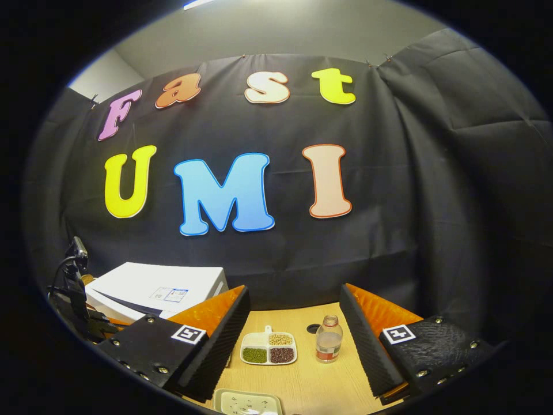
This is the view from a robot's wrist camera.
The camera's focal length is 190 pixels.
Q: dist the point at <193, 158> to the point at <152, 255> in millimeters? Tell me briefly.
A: Just about 453 millimetres.
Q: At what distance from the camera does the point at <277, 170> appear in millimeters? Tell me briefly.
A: Looks like 648 millimetres.
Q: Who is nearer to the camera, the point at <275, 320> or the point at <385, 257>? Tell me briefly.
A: It looks like the point at <275, 320> is nearer.
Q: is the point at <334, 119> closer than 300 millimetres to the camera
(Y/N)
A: N.
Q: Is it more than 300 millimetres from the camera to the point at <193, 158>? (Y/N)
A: Y.
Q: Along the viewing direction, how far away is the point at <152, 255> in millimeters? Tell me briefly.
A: 588 millimetres, roughly.
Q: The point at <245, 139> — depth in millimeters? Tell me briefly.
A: I'd estimate 635 millimetres.
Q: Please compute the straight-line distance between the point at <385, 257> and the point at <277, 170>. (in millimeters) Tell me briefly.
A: roughly 581 millimetres
